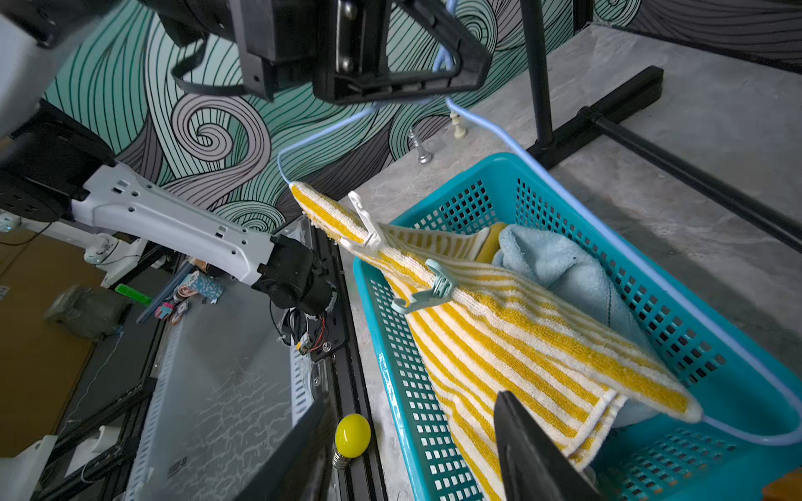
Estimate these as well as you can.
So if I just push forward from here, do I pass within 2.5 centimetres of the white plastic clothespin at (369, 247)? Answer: Nope
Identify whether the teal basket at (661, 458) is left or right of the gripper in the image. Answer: Right
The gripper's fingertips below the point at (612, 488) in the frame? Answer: Nope
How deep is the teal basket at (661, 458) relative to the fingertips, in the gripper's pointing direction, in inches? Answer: Approx. 2.8 inches
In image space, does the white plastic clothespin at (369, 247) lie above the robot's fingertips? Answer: Yep
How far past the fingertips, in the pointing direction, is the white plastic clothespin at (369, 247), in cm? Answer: Approx. 14.7 centimetres
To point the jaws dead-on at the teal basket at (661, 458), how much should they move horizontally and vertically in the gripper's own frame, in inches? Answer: Right: 8.0 inches, then down: 6.1 inches
